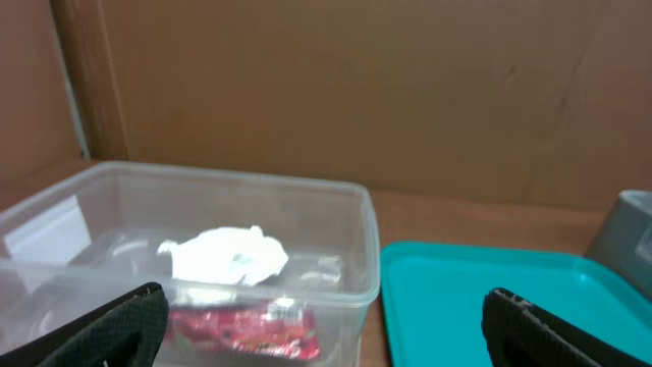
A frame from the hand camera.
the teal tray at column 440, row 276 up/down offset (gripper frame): down: 20.9 cm
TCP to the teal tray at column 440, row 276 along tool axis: 24.5 cm
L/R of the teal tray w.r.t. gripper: right
